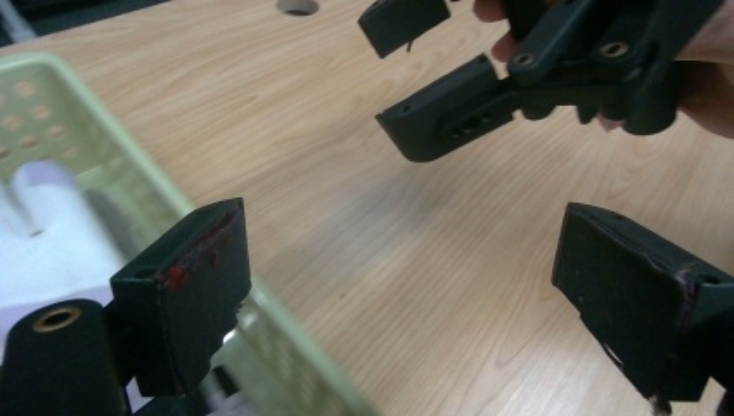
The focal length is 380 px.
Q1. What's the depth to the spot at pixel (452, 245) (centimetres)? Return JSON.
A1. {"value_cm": 26.7}

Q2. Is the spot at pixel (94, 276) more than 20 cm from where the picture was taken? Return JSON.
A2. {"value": false}

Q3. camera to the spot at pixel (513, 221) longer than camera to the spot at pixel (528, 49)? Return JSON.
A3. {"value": true}

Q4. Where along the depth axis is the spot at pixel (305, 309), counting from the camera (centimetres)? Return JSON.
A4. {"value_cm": 22.7}

